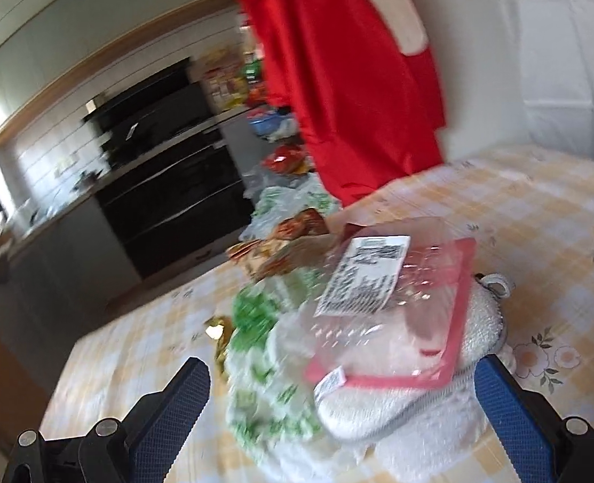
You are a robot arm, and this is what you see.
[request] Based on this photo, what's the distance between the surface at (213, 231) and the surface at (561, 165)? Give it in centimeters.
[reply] About 189.9 centimeters, straight-line.
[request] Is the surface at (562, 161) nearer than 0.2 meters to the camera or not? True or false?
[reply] false
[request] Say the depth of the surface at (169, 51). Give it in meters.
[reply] Looks like 2.049 meters.
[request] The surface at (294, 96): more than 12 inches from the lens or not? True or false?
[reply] true
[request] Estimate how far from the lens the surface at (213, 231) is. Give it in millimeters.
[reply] About 2060 millimeters.
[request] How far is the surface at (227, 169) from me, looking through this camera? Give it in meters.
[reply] The camera is 1.948 meters from the surface at (227, 169).
